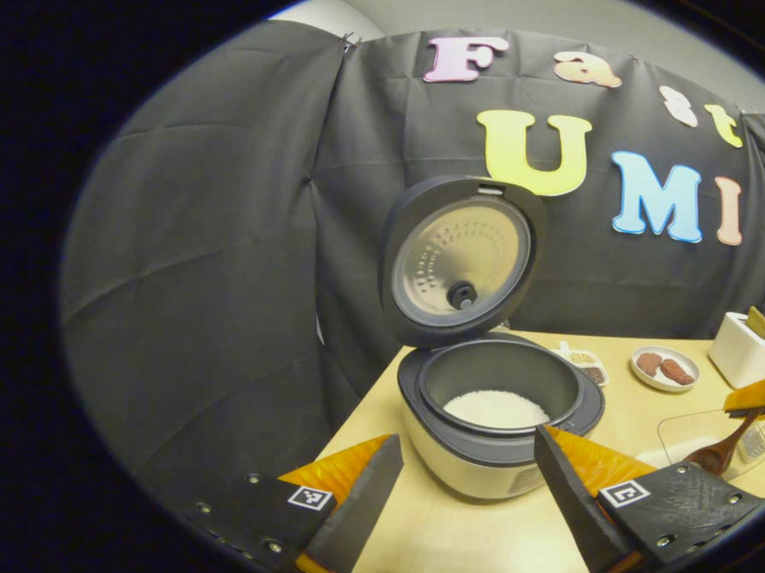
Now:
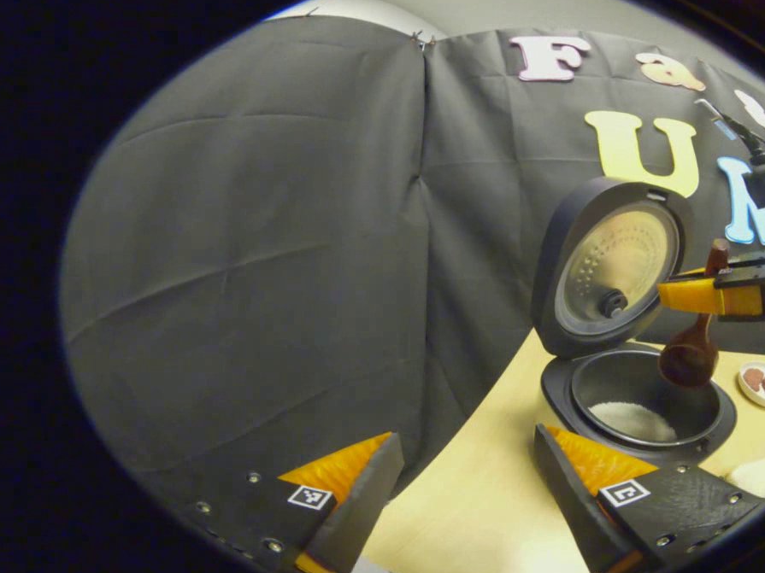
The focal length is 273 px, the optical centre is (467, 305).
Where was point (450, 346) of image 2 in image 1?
[343, 345]
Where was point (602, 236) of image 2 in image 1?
[436, 231]
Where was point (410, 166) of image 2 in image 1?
[302, 169]
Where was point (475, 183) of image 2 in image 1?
[361, 184]
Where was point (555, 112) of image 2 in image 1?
[450, 112]
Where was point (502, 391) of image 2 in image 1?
[383, 384]
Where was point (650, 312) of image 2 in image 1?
[510, 302]
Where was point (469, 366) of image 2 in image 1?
[364, 364]
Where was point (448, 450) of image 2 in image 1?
[334, 442]
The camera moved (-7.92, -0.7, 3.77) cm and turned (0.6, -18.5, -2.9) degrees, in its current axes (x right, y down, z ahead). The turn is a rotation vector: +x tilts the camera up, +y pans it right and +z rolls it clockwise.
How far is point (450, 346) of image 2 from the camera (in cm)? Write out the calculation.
In image 1: (343, 345)
Lens distortion: too large to triangulate
Depth by eye ≈ 95.4 cm
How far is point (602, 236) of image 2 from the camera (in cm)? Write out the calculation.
In image 1: (436, 231)
Lens distortion: too large to triangulate
Depth by eye ≈ 26.5 cm
